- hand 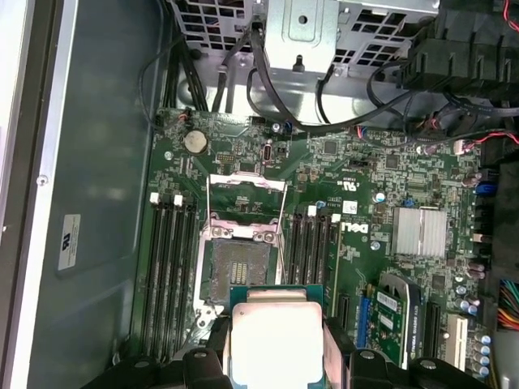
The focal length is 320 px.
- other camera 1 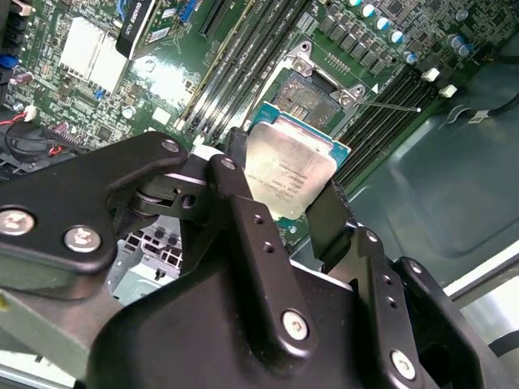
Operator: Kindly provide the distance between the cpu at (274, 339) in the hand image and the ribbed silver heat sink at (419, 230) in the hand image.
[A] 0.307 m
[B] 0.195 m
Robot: [B] 0.195 m
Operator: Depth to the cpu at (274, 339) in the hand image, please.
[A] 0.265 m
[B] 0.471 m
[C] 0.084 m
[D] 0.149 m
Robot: [D] 0.149 m
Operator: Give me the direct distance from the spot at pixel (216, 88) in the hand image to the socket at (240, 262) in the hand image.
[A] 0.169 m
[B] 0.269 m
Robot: [A] 0.169 m
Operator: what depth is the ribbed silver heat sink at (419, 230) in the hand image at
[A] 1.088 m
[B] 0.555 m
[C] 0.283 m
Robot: [C] 0.283 m
